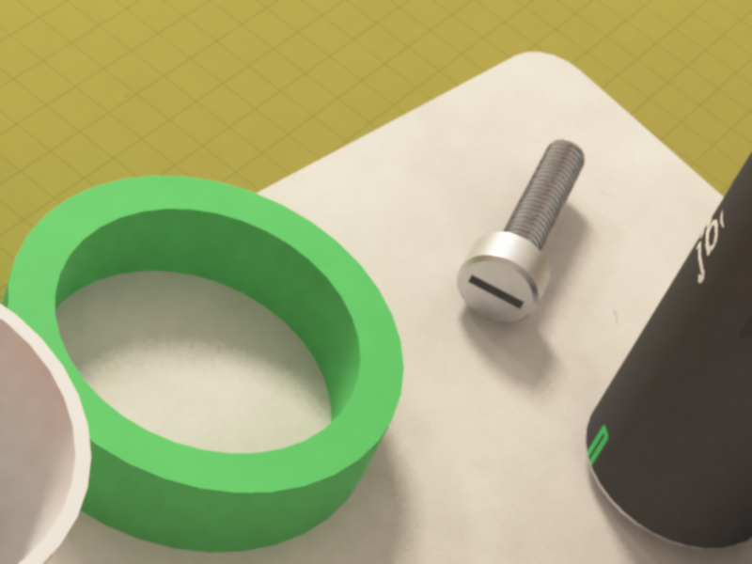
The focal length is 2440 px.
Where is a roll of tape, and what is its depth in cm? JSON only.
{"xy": [266, 271], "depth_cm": 62.3}
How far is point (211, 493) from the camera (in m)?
0.556
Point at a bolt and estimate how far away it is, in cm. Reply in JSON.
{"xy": [514, 255], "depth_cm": 64.0}
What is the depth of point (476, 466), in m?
0.618
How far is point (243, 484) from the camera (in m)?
0.559
